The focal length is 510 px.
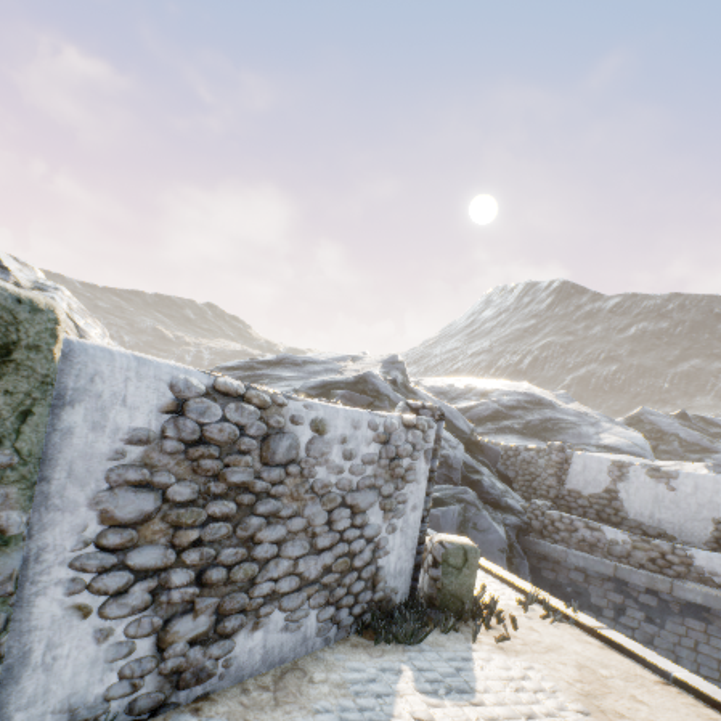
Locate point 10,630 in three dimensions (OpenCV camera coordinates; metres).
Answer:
(-2.32, 1.80, 3.29)

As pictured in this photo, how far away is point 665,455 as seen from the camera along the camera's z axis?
32486mm

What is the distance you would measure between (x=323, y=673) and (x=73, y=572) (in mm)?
3050

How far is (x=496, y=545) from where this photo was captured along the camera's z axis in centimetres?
1489

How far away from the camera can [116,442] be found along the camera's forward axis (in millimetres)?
3845

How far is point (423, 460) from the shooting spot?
24.9 feet

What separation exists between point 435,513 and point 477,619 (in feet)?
22.9

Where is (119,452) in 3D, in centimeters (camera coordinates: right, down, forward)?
(-181, 71, 387)

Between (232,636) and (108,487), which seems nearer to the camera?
(108,487)

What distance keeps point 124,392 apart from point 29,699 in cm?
221

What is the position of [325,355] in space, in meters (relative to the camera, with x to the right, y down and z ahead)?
(-1.92, -0.08, 28.65)

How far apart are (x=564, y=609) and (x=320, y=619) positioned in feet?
16.6

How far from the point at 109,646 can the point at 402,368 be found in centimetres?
2352

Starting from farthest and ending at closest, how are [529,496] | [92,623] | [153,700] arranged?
1. [529,496]
2. [153,700]
3. [92,623]

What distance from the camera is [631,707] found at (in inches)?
220

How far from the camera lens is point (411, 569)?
755 cm

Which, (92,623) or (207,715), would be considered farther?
(207,715)

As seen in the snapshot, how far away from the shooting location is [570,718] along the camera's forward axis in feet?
16.8

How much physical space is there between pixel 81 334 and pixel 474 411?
20312mm

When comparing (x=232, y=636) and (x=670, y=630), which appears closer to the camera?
(x=232, y=636)

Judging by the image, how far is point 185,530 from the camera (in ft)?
14.3

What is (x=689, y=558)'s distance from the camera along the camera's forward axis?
1310cm

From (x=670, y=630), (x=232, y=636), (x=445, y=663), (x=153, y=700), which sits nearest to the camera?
(x=153, y=700)
